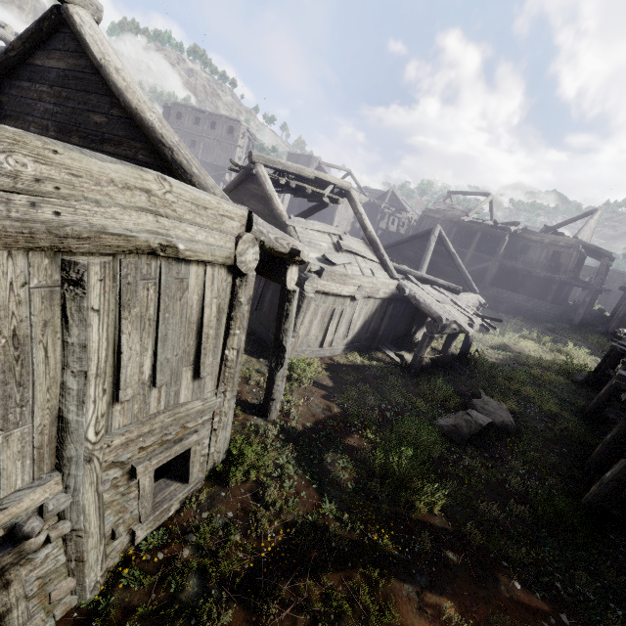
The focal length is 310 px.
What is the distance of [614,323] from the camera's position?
23.3 metres

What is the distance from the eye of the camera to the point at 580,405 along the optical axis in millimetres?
13281

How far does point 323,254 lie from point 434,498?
7363 millimetres

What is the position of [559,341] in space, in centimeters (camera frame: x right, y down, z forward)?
(1694, 198, 2147)

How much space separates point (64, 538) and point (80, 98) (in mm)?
6718

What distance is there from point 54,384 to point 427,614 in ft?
19.4

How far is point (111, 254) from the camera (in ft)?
9.72

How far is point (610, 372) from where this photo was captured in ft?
32.0

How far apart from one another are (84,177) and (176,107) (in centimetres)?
4688

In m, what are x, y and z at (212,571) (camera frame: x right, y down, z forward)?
(-1.44, 3.70, 4.48)

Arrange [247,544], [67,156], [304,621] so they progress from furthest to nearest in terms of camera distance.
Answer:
1. [247,544]
2. [304,621]
3. [67,156]

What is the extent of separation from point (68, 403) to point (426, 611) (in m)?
5.72

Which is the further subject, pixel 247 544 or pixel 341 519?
pixel 341 519

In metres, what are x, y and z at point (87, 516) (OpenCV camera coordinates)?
(-2.51, 2.27, 3.48)

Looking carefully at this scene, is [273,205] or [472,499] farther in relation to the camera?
[273,205]

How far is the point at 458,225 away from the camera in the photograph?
30.1 metres

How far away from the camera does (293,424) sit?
7.82m

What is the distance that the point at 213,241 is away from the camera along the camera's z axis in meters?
3.98

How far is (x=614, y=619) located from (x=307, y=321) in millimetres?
8945

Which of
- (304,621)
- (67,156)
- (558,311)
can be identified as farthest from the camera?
(558,311)

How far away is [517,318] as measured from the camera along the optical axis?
24281 millimetres

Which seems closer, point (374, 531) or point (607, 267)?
point (374, 531)

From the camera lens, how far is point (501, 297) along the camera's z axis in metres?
26.8
